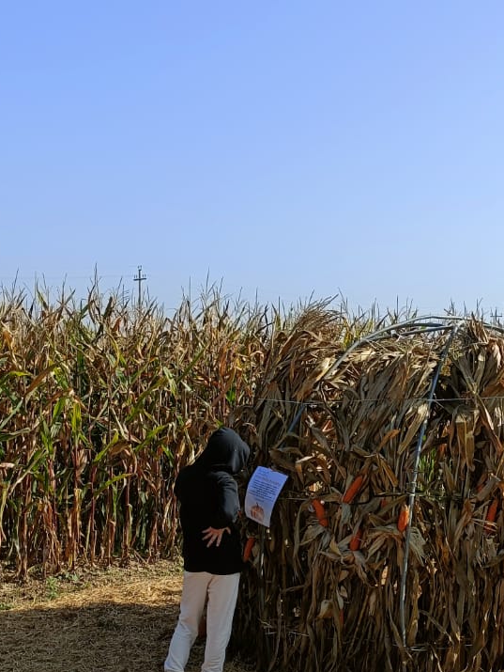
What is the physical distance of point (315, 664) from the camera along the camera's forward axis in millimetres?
6112

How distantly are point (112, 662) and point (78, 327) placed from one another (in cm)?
430

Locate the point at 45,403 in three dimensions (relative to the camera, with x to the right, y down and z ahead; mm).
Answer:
(-1955, 658, 9584)

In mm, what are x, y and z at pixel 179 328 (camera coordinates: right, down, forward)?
(-792, -63, 11177)

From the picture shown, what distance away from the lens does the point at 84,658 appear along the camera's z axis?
22.5 ft

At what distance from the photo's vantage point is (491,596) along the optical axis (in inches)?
226

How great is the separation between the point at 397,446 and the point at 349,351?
981mm

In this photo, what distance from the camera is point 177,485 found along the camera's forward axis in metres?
5.88

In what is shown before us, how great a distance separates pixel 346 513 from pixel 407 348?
121 cm

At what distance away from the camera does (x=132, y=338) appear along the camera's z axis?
1061 centimetres

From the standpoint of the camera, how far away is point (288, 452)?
631 cm

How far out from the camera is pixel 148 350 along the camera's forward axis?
10.6 m

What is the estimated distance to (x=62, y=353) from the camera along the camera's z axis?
1006cm

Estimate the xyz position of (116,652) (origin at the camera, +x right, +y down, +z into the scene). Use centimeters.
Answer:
(-97, 226, 699)

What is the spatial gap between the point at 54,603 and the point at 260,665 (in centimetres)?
273

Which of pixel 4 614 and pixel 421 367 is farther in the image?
pixel 4 614

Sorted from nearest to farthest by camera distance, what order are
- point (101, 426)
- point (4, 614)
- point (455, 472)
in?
point (455, 472), point (4, 614), point (101, 426)

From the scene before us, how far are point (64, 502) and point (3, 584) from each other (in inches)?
39.5

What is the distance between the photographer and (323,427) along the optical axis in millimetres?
6268

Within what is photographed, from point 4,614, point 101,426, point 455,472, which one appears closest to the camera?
point 455,472

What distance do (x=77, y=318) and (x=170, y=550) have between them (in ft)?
8.53

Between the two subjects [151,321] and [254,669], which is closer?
[254,669]
